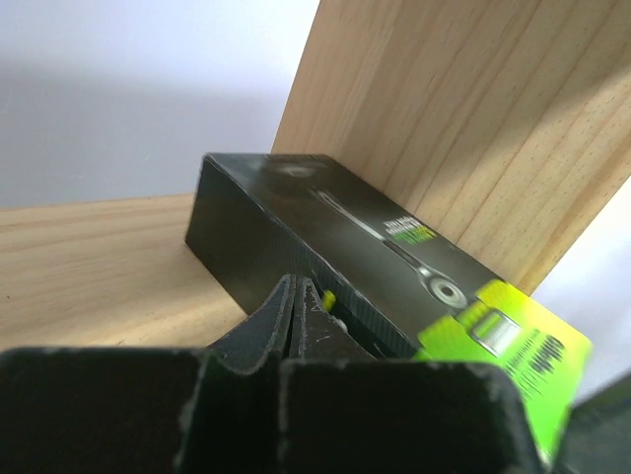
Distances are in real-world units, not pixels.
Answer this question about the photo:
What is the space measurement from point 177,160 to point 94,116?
0.107 m

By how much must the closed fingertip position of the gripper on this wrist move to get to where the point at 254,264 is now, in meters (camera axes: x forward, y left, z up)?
(0.033, 0.022, 0.006)

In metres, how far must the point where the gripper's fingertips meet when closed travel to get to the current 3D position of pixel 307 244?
0.019

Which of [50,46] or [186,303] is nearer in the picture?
[186,303]

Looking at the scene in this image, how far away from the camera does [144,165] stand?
0.447 metres

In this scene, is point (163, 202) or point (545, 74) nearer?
point (545, 74)

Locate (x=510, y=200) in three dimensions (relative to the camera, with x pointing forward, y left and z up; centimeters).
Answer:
(19.4, -9.9, 1.9)

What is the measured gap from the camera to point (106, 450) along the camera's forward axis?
29 millimetres

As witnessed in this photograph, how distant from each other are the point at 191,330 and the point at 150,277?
0.122 feet

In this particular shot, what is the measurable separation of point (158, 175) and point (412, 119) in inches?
13.74

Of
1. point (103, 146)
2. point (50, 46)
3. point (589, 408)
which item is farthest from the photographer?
point (103, 146)

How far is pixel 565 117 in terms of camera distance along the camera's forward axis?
0.173m

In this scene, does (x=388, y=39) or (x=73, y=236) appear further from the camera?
(x=388, y=39)

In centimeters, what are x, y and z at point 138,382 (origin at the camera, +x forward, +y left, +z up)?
(3.2, 1.5, -1.2)

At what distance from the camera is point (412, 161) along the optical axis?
22.3 cm

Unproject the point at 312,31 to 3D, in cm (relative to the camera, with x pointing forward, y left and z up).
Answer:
(25.1, 0.1, 13.6)

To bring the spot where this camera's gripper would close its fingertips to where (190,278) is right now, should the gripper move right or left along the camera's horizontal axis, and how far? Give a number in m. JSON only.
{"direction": "left", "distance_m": 0.057}

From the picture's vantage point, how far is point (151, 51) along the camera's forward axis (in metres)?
0.385

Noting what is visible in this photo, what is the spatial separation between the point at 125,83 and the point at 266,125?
196mm

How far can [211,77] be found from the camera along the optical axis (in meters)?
0.441

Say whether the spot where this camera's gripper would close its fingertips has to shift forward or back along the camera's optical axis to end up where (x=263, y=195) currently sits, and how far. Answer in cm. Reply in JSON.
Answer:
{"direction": "forward", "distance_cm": 3.4}

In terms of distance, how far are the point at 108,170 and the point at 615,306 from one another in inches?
20.49

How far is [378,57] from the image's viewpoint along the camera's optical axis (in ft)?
0.742

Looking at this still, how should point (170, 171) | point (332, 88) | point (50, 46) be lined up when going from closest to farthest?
point (332, 88) → point (50, 46) → point (170, 171)

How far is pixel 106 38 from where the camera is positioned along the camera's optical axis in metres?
0.354

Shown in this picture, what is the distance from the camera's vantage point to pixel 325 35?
0.806 feet

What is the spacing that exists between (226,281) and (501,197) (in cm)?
14.8
